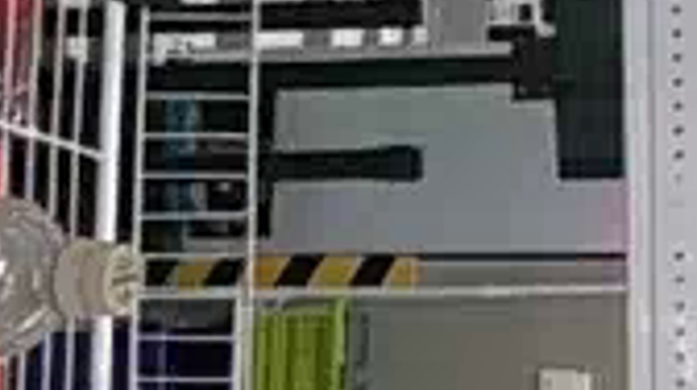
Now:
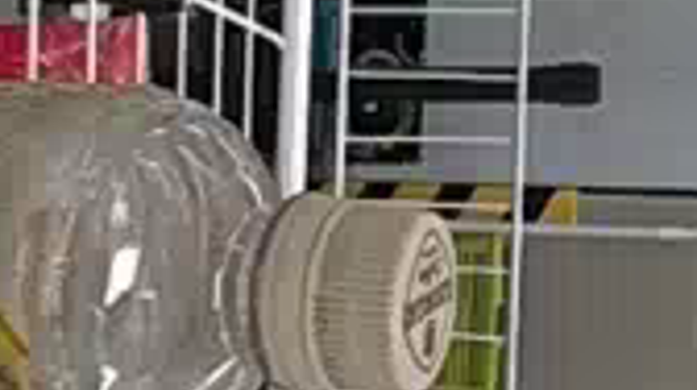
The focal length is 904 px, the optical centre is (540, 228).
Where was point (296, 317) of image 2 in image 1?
[67, 286]
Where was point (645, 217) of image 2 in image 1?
[478, 279]
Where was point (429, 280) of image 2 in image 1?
[125, 273]
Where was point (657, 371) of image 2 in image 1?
out of view
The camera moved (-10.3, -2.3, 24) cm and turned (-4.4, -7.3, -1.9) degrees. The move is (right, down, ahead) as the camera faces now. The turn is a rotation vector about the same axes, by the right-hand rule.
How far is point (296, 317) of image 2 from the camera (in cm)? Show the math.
Match in image 1: (67, 286)
Lens distortion: small
Without the rotation = (67, 286) rotated by (4.4, 7.3, 1.9) degrees = (205, 202)
Disparity in y = 202 - 317 = -115 px
Pixels from centre = 202 - 228 = -26 px
Depth = (focal length * move down - pixels from centre * move ahead) / disparity = (904 * (-2.3) - (-26) * 24) / (-115) = (-2079.2 - (-624)) / (-115) = -1455.2 / (-115) = 12.7 cm
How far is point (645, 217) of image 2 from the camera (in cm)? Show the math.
Match in image 1: (478, 279)
Lens distortion: small
Without the rotation = (478, 279) rotated by (4.4, 7.3, 1.9) degrees = (593, 209)
Disparity in x = 593 - 645 = -52 px
Pixels from centre = 593 - 540 = 53 px
Depth = (focal length * move right - pixels from centre * move ahead) / disparity = (904 * (-10.3) - 53 * 24) / (-52) = (-9311.2 - 1272) / (-52) = -10583.2 / (-52) = 203.5 cm
